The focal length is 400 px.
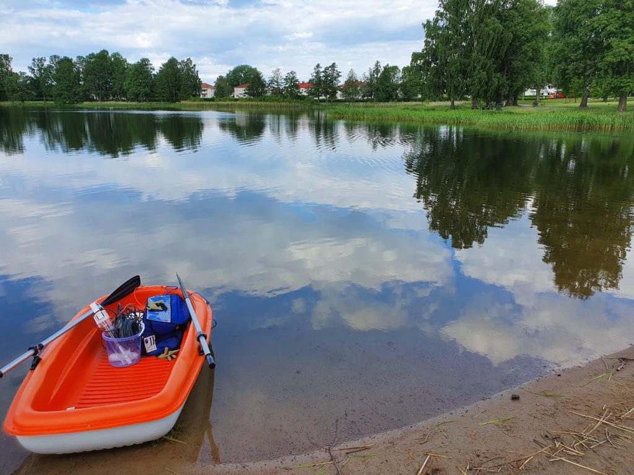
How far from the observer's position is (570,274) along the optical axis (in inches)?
300

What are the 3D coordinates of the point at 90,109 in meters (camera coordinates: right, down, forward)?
(-44.28, -25.14, 77.94)

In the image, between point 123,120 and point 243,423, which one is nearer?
point 243,423

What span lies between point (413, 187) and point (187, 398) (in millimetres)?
12070

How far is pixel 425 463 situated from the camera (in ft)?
11.5

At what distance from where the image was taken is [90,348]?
4770 millimetres

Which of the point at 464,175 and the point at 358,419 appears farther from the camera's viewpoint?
the point at 464,175

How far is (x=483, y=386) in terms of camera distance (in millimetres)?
4648

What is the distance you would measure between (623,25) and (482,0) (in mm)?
14250

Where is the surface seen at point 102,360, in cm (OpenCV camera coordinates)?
(-252, 145, 469)

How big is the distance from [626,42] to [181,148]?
3896 cm

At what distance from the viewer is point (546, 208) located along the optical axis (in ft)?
39.9

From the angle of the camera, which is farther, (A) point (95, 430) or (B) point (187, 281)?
(B) point (187, 281)

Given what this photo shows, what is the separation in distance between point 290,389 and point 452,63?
163 feet

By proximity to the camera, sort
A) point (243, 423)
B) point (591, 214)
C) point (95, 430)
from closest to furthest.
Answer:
point (95, 430) → point (243, 423) → point (591, 214)

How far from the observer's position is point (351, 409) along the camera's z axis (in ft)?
14.2

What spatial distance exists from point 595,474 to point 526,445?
0.55 m

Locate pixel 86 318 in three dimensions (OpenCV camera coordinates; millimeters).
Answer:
(-2803, 989, 4840)

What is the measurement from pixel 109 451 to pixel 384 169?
16.0 meters

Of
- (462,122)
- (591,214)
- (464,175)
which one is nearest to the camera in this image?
(591,214)

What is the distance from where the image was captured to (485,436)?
12.5 ft

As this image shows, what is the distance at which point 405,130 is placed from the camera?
117 ft

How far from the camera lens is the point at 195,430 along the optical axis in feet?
13.3
